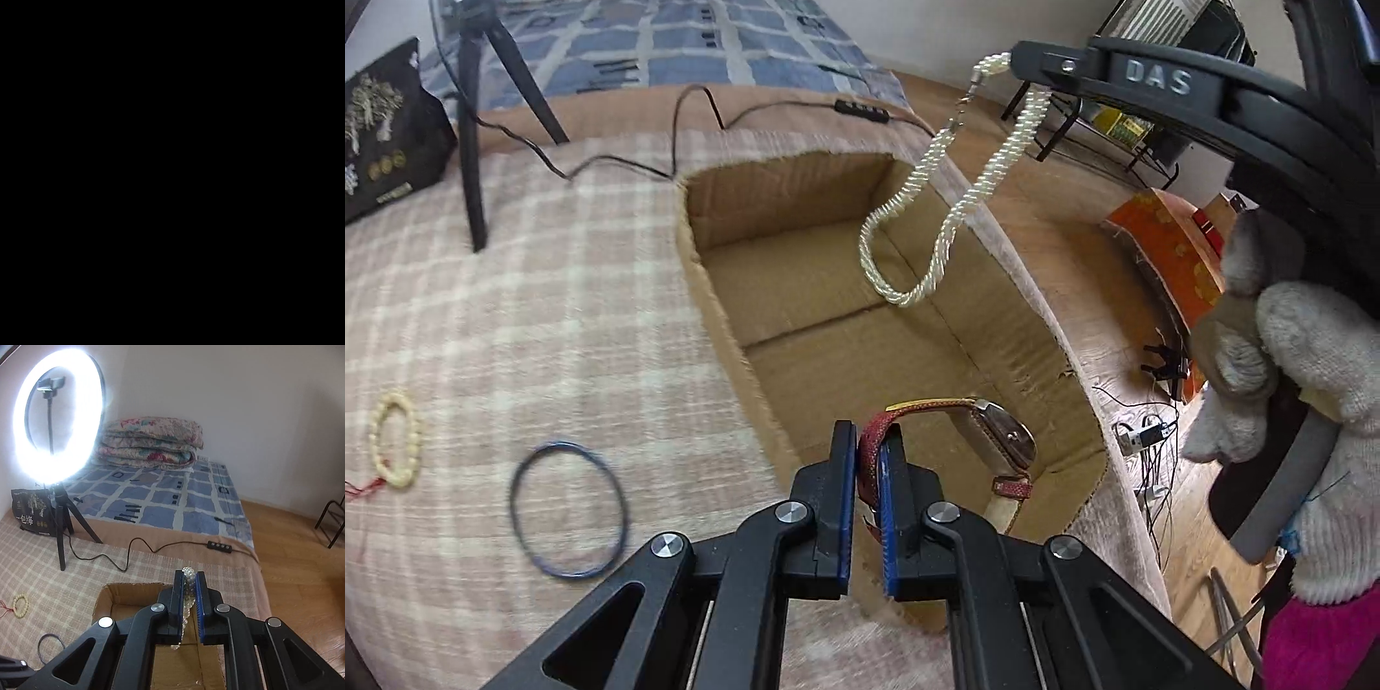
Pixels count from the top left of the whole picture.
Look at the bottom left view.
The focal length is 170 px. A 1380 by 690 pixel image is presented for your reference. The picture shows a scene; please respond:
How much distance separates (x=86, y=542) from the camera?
1.369ft

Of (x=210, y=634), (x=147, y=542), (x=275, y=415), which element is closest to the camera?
(x=210, y=634)

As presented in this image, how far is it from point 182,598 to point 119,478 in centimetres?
85.1

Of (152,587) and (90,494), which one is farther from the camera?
(90,494)

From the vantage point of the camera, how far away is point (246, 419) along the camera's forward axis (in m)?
1.130

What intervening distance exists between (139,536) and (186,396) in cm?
126.3

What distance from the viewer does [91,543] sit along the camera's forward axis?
0.413 metres

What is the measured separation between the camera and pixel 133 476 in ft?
2.919

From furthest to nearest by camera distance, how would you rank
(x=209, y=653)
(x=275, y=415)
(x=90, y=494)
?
(x=275, y=415) > (x=90, y=494) > (x=209, y=653)

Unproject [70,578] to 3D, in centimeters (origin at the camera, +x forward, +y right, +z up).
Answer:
(31.4, -23.6, -13.3)

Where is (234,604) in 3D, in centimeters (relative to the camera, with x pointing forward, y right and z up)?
(29.4, 12.5, -17.8)

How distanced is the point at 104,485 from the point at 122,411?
940 mm

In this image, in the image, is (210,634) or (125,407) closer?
(210,634)

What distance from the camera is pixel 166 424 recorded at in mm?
858

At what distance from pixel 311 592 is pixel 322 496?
123.7 centimetres

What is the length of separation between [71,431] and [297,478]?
1753 mm

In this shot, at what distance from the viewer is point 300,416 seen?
955 mm

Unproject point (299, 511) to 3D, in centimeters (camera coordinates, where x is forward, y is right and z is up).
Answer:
(144.1, 136.3, 9.5)

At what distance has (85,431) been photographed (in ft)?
0.661

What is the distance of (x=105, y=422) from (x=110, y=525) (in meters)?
1.097

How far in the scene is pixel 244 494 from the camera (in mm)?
1496

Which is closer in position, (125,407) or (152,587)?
(152,587)

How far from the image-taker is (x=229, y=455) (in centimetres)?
133.7
